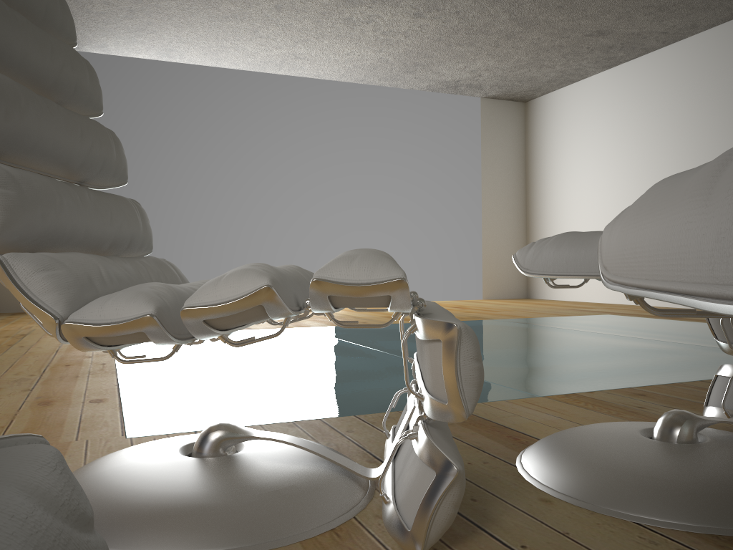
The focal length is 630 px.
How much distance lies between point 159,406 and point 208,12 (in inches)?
166

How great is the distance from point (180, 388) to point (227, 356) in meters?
0.74

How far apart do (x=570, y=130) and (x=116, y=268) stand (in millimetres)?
6903

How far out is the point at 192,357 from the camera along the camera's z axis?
8.78 ft

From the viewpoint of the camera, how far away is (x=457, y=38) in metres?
5.72

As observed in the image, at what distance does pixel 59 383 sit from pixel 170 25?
412 centimetres

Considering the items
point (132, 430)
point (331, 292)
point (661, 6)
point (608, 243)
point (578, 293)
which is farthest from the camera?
point (578, 293)

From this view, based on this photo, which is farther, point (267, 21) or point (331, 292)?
point (267, 21)

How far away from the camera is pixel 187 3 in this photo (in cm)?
495

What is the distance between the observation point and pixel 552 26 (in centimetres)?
545

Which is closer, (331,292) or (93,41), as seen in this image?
(331,292)

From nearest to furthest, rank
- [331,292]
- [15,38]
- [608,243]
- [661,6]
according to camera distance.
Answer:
[608,243] → [331,292] → [15,38] → [661,6]

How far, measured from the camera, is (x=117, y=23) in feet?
17.5

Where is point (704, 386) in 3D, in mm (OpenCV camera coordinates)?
(1044, 402, 1959)

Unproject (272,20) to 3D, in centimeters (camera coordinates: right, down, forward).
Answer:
(-78, -196, 528)

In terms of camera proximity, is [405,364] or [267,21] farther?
[267,21]

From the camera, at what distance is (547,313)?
5.23 m

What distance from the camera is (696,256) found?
287mm

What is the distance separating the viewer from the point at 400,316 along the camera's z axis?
4931 millimetres

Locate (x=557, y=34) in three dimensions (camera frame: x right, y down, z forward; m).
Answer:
(1.69, -1.97, 5.63)

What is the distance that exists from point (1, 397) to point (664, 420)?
5.76ft

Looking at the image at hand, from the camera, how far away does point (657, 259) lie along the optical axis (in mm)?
364

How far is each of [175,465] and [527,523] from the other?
0.54 meters
